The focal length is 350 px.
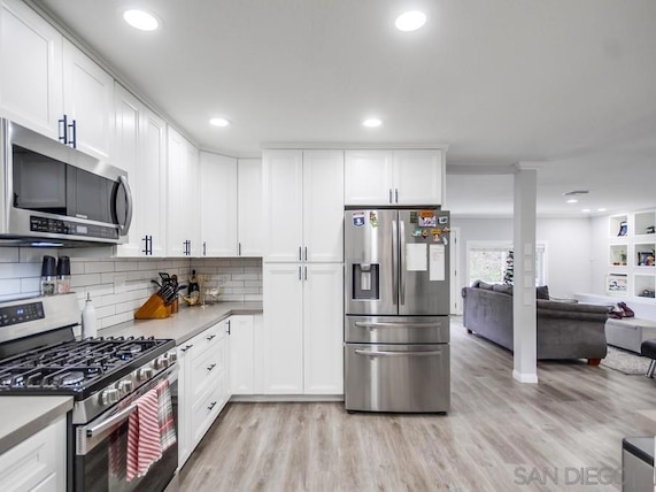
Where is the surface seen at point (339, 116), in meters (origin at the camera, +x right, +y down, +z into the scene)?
(0.08, -0.97, 2.59)

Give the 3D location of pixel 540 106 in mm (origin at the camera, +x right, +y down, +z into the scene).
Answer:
(1470, -966, 2417)

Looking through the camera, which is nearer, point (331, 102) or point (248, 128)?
point (331, 102)

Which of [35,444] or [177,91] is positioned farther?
[177,91]

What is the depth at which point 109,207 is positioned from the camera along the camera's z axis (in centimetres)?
179

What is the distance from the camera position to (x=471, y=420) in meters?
3.02

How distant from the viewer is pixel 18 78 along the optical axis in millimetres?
1323

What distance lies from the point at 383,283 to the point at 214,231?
1709 millimetres

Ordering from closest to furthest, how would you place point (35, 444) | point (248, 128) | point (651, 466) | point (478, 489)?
point (35, 444) < point (651, 466) < point (478, 489) < point (248, 128)

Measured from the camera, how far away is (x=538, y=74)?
1987 mm

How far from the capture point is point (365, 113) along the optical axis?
253 centimetres

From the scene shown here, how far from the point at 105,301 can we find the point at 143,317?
0.38m

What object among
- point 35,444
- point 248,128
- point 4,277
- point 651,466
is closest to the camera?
point 35,444

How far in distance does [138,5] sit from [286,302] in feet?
7.84

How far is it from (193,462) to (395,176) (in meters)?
2.78

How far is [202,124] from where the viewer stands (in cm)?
277

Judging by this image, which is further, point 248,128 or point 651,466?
point 248,128

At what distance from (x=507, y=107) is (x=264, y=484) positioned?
9.76ft

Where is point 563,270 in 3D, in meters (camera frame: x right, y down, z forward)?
(5.77, 0.61, 8.57)

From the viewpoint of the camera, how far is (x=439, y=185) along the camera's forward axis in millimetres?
3237

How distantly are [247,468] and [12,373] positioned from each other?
5.19 feet

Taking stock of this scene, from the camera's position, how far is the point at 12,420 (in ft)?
3.28

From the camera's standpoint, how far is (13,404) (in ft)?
3.64
